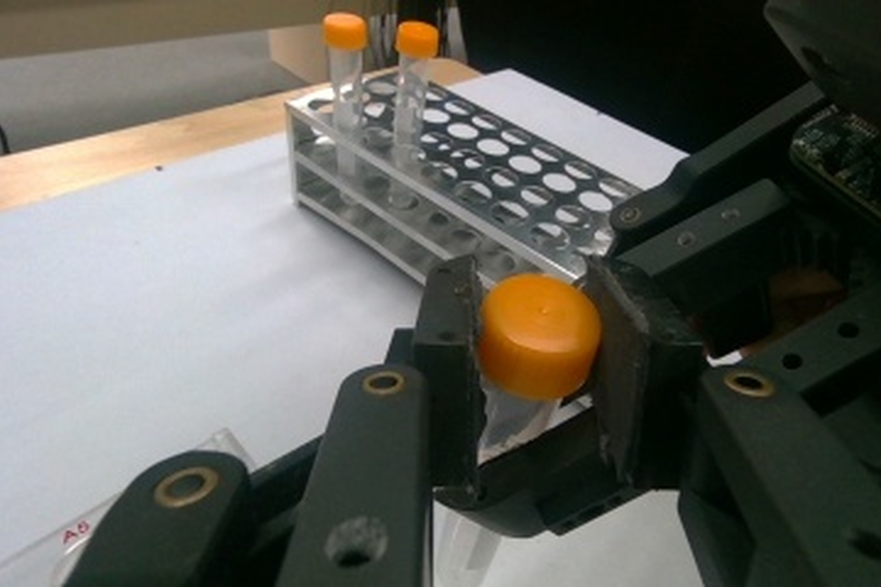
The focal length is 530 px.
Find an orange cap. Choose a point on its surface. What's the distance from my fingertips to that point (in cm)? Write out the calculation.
Where the fingertips would meet: pixel (524, 302), depth ~ 11.2 cm
Orange cap: pixel (539, 319), depth ~ 9.0 cm
Forward = object depth - fingertip depth = 9.0 - 11.2 = -2.2 cm
Right of the fingertips ~ 0.1 cm
Down from the fingertips ~ 0.2 cm
Distance = sqrt(forward**2 + right**2 + down**2) = sqrt((-2.2)**2 + 0.1**2 + 0.2**2) = 2.2 cm
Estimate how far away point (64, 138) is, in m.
1.594
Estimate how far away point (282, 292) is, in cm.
29.9
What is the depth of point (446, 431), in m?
0.080
